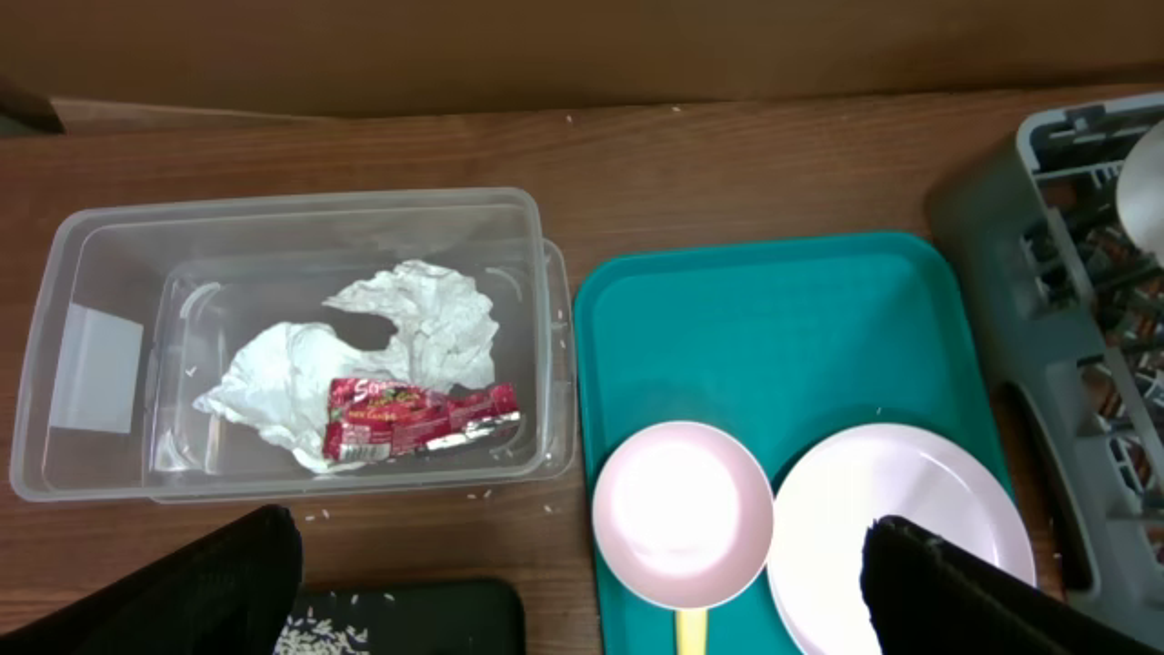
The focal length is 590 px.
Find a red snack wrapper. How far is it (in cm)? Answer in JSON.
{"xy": [393, 419], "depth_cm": 42.2}
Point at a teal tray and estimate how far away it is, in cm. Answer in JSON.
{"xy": [786, 342], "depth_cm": 46.5}
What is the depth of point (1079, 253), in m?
0.379
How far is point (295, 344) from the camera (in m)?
0.434
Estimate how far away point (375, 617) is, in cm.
41.5
